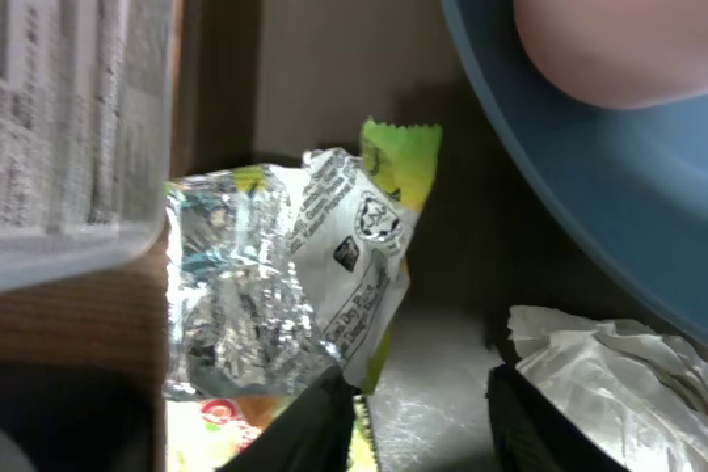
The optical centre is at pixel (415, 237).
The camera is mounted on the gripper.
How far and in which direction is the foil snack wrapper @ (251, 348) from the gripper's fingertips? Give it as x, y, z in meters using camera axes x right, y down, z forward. [-0.040, -0.006, 0.009]
